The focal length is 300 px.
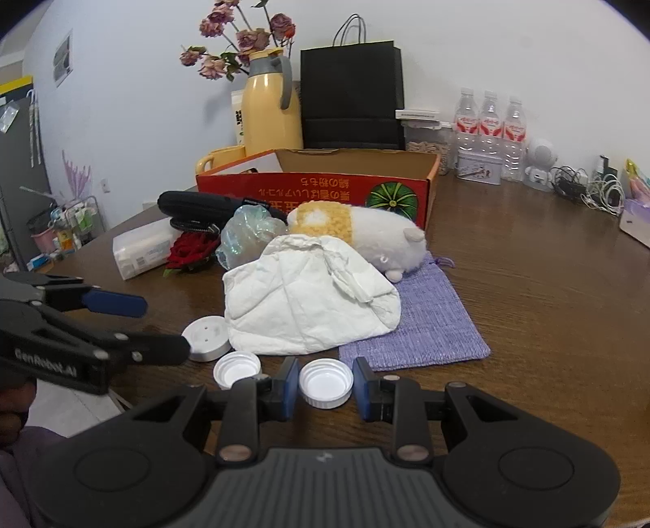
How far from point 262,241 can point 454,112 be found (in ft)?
2.258

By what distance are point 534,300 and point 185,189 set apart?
1.271m

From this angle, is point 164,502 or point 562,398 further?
point 562,398

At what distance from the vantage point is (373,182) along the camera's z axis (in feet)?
1.011

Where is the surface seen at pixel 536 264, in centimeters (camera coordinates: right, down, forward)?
(23.8, -3.2, 27.9)

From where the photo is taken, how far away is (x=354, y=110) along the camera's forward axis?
63.4cm

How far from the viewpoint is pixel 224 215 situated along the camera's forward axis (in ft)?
0.934

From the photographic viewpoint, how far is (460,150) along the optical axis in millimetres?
604

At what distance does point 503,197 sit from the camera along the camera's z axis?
0.494 meters

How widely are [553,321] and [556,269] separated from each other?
0.106m

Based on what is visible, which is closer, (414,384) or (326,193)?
(414,384)

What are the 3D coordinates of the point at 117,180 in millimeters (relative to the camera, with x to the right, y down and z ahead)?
(-1130, -610, 1270)

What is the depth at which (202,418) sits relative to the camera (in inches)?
3.06

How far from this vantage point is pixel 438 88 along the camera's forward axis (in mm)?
609

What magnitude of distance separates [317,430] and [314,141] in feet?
2.405

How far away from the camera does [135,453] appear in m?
0.048

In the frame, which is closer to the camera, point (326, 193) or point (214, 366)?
point (214, 366)
